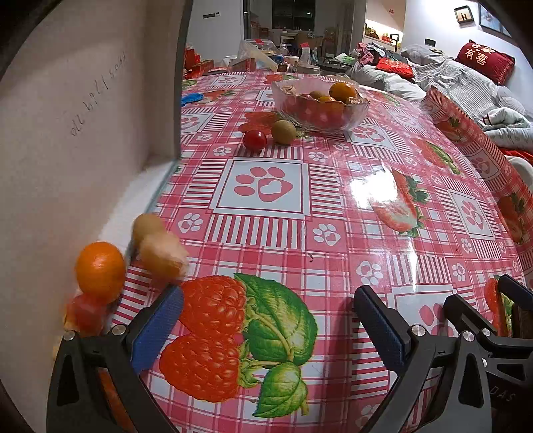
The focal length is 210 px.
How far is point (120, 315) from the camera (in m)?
0.100
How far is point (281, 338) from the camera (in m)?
0.099
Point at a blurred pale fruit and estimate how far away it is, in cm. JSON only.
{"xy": [162, 255], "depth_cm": 10.0}
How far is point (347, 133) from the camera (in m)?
0.230
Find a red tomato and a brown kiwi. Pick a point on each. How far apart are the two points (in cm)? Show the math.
Red tomato: at (255, 140), depth ≈ 18.5 cm
Brown kiwi: at (284, 132), depth ≈ 19.2 cm
Gap in the image plane ≈ 3.1 cm
Depth gap = 19.2 - 18.5 = 0.7 cm
Straight-line distance = sqrt(gap in the image plane^2 + depth gap^2) = sqrt(3.1^2 + 0.7^2) = 3.2 cm
